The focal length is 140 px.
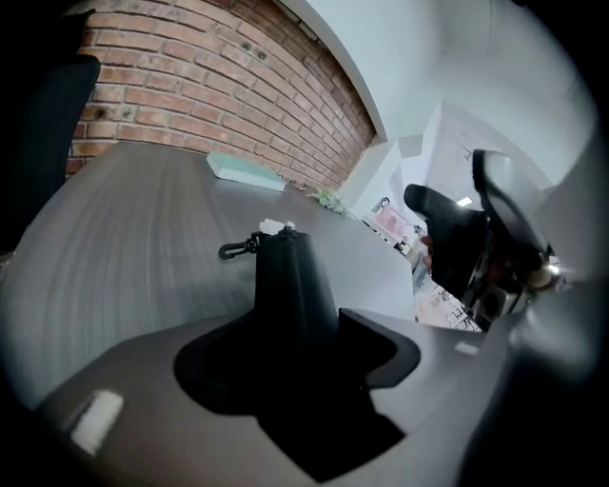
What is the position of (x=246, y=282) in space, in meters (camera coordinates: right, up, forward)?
(-0.060, -0.046, 0.150)

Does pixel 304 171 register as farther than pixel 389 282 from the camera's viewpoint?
Yes

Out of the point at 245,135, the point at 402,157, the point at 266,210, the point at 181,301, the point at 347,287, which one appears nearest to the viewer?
the point at 181,301

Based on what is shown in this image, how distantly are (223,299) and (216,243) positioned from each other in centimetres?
7.9

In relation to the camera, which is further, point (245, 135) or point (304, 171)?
point (304, 171)

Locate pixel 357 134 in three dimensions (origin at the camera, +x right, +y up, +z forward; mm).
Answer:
(416, 790, 882)

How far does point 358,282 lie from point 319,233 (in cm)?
15.5

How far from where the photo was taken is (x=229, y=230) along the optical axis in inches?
7.84

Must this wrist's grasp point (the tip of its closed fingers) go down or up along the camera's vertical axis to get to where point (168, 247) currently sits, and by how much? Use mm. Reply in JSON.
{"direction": "up", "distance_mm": 46}

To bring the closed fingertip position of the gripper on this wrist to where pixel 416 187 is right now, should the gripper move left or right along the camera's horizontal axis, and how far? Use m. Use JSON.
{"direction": "right", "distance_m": 0.100}

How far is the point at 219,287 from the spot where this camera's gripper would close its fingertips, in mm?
90

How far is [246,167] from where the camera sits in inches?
16.55

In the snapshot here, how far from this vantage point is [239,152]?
534 mm

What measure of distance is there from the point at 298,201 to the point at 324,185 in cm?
65.9

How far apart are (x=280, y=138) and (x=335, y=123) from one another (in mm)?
394

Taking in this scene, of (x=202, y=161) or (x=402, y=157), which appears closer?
(x=202, y=161)

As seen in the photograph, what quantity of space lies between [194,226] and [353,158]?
125.4cm

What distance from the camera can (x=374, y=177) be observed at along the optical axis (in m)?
1.08

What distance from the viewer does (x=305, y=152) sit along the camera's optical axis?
0.75 m

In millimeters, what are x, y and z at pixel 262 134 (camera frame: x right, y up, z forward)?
(-171, 470, 538)

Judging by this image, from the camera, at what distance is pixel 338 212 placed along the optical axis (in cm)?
69.3

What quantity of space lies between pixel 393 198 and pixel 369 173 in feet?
7.58

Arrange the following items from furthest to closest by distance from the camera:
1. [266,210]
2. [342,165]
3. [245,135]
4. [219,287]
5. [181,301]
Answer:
[342,165] → [245,135] → [266,210] → [219,287] → [181,301]

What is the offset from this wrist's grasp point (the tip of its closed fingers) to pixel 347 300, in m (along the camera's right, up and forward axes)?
(0.066, -0.040, 0.101)

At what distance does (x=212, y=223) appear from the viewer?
192 mm

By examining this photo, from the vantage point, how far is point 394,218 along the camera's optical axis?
75.78 inches

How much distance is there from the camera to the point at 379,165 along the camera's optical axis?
1029 millimetres
